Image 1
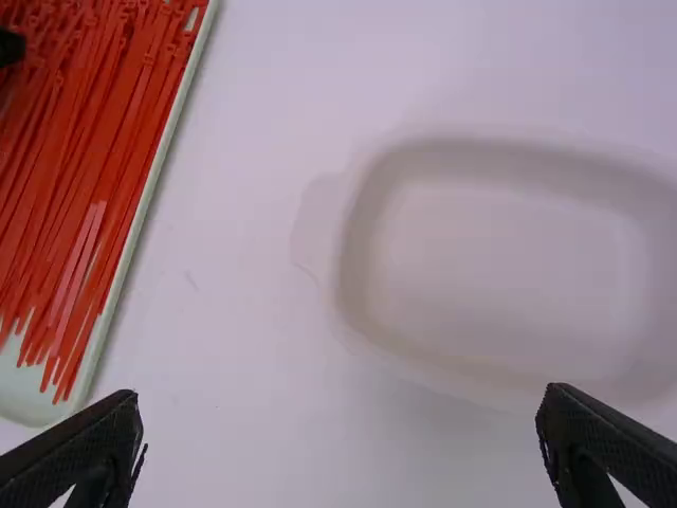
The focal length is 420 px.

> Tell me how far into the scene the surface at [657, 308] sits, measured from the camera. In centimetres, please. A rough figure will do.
22 cm
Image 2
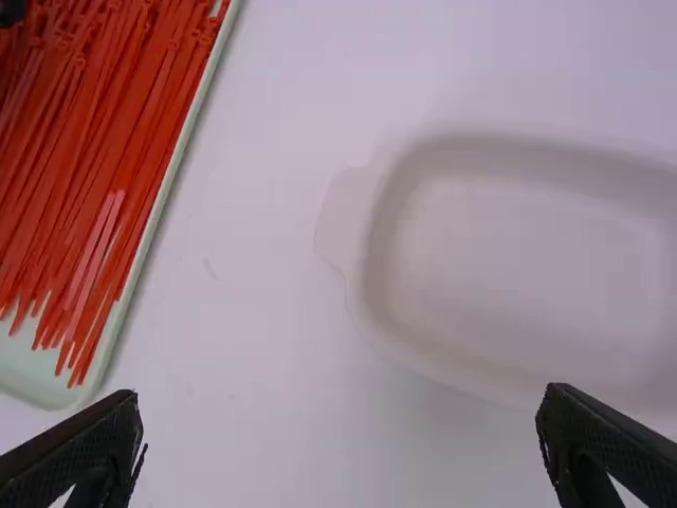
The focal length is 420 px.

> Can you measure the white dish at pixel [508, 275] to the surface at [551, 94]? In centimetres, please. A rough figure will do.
12 cm
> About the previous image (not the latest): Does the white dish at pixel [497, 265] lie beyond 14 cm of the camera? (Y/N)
Y
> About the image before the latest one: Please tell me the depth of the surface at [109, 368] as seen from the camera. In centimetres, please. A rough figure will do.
29 cm
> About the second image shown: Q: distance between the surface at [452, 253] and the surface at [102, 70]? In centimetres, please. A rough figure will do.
31 cm
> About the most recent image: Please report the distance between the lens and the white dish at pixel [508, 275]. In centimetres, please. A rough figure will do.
25 cm
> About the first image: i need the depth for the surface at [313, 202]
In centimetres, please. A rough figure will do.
24 cm
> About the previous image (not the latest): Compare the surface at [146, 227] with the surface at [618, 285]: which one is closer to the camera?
the surface at [618, 285]
